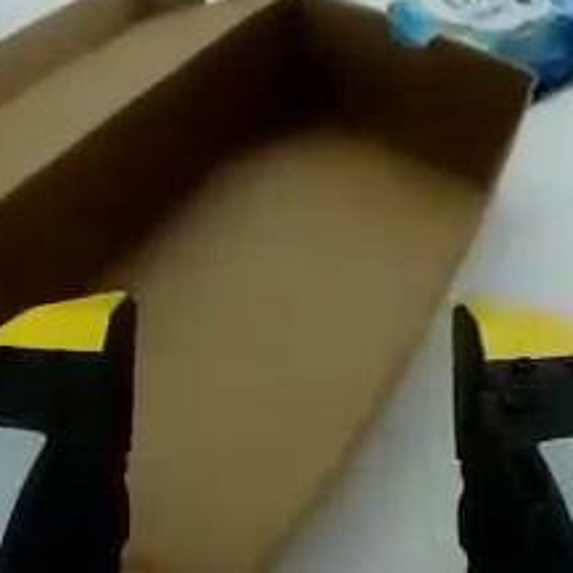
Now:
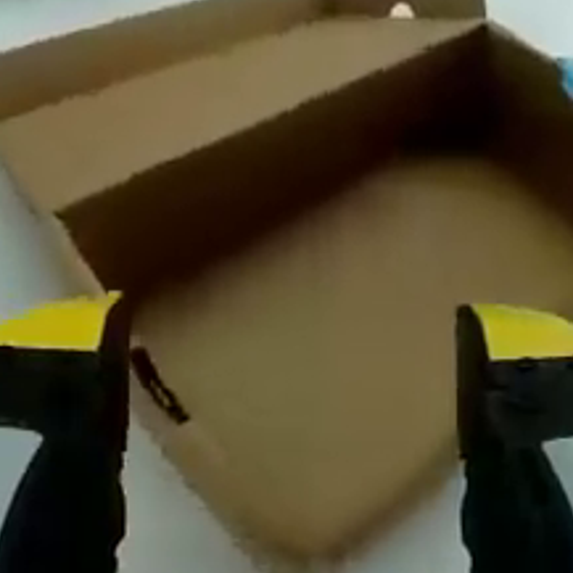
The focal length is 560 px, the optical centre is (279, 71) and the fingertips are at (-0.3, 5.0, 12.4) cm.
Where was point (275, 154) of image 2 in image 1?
[98, 178]
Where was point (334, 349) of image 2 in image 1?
[203, 367]
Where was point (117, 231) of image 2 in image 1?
out of view
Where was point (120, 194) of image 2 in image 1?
out of view
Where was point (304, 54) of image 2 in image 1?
[116, 65]
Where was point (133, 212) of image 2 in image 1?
out of view
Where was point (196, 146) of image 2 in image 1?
[6, 192]
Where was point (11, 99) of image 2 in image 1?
out of view
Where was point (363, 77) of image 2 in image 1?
[171, 76]
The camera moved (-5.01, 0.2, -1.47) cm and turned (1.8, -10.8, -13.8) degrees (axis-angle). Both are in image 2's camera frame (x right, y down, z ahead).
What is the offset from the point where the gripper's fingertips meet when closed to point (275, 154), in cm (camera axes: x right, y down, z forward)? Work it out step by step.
Match in image 1: (98, 178)
Lens distortion: too large to triangulate
Estimated depth ≈ 26.3 cm
Right of the camera = (x - centre x) · depth / focal length = (275 - 279) · 26.3 / 560 = -0.2 cm
Down from the camera = (y - centre y) · depth / focal length = (154 - 71) · 26.3 / 560 = 3.9 cm
Offset = (right, down, depth) - fingertips = (-0.2, 3.9, 26.3) - (-0.3, 5.0, 12.4) = (0.1, -1.1, 13.9) cm
If I closed now, would that point be between the fingertips? no
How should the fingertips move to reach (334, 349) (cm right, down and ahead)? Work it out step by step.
Match in image 1: (203, 367)
Lens distortion: too large to triangulate
Estimated depth ≈ 24.4 cm
Right of the camera ≈ 2.6 cm
Down from the camera ≈ 13.4 cm
Offset = (right, down, depth) - fingertips = (2.6, 13.4, 24.4) - (-0.3, 5.0, 12.4) = (2.9, 8.4, 12.0) cm
If I closed now, would that point be between the fingertips? no
